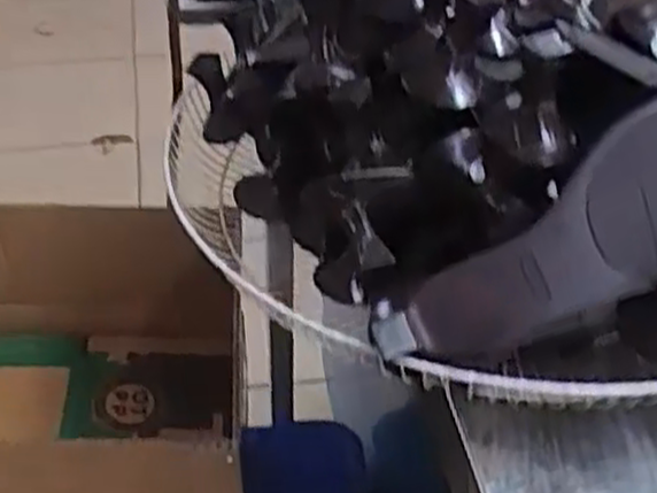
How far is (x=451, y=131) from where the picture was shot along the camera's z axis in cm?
46.3

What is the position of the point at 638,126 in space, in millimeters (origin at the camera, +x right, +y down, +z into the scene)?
(146, -56, 447)

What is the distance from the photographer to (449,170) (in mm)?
464

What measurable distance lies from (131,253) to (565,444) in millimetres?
507

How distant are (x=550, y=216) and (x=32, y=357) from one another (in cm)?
63.4

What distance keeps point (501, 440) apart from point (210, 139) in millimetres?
284

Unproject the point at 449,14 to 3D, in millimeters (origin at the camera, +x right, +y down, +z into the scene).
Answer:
(65, -126, 512)

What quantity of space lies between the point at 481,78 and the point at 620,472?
21.7cm

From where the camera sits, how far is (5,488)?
25.22 inches

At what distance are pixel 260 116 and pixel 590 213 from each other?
0.780ft

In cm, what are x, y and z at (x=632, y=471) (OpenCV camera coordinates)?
(15.8, 11.8, 47.7)

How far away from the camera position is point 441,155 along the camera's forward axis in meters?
0.465

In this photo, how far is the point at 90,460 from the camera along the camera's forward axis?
62.9cm

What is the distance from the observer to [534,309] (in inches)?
17.64

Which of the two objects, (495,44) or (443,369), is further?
(495,44)

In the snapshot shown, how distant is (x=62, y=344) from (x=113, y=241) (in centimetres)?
15.1

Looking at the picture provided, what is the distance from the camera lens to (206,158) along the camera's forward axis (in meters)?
0.630

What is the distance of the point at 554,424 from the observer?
49.6 cm

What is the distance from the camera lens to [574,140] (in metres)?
0.458
